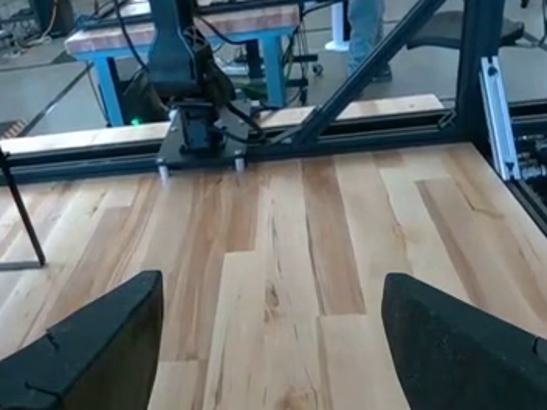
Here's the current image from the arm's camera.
| pixel (247, 214) or pixel (411, 369) in front | pixel (411, 369) |
| nearest pick (pixel (225, 20), pixel (408, 76)) | pixel (225, 20) |
| camera-to-pixel (183, 180) distance (m) | 0.675 |
| farther item, pixel (538, 51) vs pixel (166, 62) | pixel (538, 51) |
